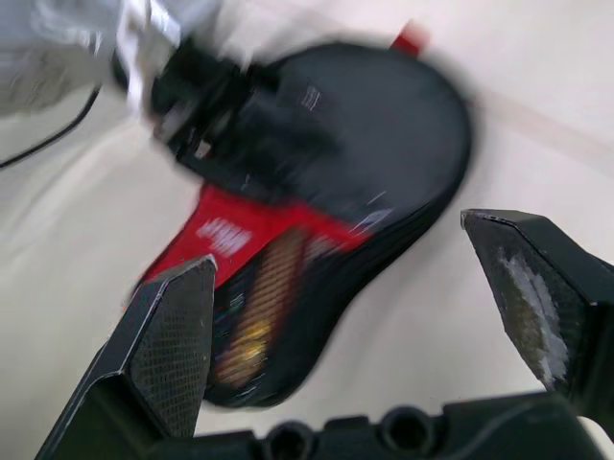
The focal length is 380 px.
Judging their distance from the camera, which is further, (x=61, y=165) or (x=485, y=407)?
(x=61, y=165)

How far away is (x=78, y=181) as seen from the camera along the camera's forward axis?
0.300m

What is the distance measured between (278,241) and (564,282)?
17.9 centimetres

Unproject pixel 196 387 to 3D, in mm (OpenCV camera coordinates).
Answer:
(-23, 34, 82)

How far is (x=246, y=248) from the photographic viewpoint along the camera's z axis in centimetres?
23.2

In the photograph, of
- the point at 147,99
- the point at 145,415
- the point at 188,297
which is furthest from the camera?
the point at 147,99

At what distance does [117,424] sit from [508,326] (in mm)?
81

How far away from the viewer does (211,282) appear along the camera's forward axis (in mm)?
104

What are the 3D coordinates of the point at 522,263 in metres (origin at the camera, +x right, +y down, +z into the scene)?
(0.045, 0.007, 0.076)

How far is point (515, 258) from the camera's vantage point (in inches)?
3.09

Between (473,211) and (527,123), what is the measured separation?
0.794 feet

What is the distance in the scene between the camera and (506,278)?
8.4 cm

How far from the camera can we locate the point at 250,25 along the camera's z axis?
1.189ft

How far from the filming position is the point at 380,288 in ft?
0.760

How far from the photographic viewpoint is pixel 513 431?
44 mm

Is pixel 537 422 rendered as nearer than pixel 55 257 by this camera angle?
Yes

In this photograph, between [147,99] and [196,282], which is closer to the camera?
[196,282]

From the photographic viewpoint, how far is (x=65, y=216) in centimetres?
29.0

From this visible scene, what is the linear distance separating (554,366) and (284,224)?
179 mm

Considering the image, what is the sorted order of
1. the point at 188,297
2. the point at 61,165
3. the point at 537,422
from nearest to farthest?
the point at 537,422, the point at 188,297, the point at 61,165

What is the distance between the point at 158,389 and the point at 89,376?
12 mm

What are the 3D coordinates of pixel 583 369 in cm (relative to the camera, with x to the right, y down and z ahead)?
(4.7, 2.4, 6.3)

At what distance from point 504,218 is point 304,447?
0.204ft
